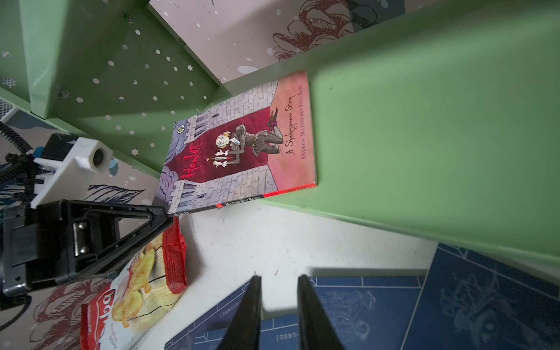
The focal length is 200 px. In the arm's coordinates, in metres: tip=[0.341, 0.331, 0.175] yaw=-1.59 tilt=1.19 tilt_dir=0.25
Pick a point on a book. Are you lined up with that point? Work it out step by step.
Book: at (242, 156)
Where the gripper would land if lowered vertically: (362, 309)
Offset right in the picture ≈ -0.057 m
Offset up in the picture ≈ 0.118 m
Picture right, in the arm's axes = (cos(yaw), sin(yaw)) = (cos(-1.59), sin(-1.59)) = (-0.019, -1.000)
Picture up, in the arm's axes = (-sin(yaw), cos(yaw)) = (1.000, -0.019)
Move = offset right * picture right + offset up * picture up = -0.057 * (-0.019, -1.000) + 0.118 * (1.000, -0.019) = (0.119, 0.055) m
New position = tip + move = (0.341, 0.331) + (0.119, 0.055) = (0.460, 0.386) m
Length of the move = sqrt(0.119^2 + 0.055^2) = 0.131 m
Lined up (within 0.02 m)? 0.131 >= 0.02, so no
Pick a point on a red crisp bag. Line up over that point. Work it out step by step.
Red crisp bag: at (144, 290)
Where the gripper would land if lowered vertically: (362, 309)
Offset right in the picture ≈ -0.339 m
Offset up in the picture ≈ 0.034 m
Picture right, in the arm's axes = (cos(yaw), sin(yaw)) = (cos(-1.59), sin(-1.59)) = (-0.019, -1.000)
Picture up, in the arm's axes = (-sin(yaw), cos(yaw)) = (1.000, -0.019)
Move = offset right * picture right + offset up * picture up = -0.339 * (-0.019, -1.000) + 0.034 * (1.000, -0.019) = (0.040, 0.338) m
New position = tip + move = (0.341, 0.331) + (0.040, 0.338) = (0.381, 0.669) m
Length of the move = sqrt(0.040^2 + 0.338^2) = 0.340 m
Lined up before the move (within 0.02 m)? 0.340 >= 0.02, so no
